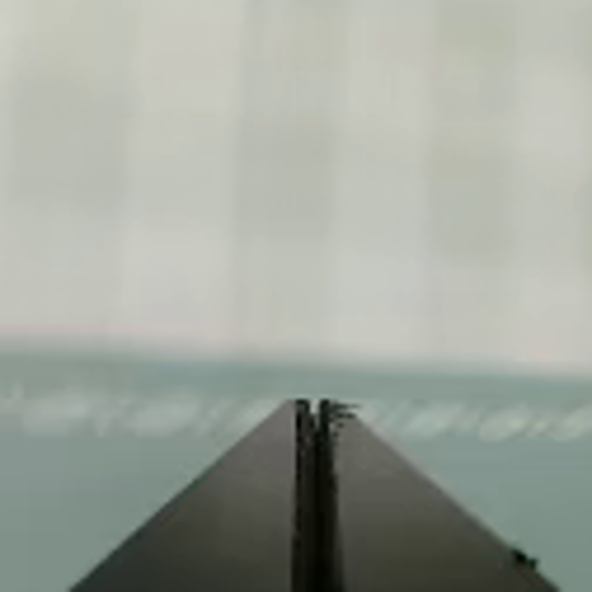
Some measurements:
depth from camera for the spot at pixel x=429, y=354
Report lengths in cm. 41.5 cm
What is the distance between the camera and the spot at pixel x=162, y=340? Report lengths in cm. 36.8 cm
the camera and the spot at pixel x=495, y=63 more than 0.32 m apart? yes
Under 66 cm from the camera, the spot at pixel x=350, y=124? yes
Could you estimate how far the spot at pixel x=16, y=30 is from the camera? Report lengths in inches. 13.8 in
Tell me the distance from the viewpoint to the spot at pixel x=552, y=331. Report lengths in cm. 44.3 cm
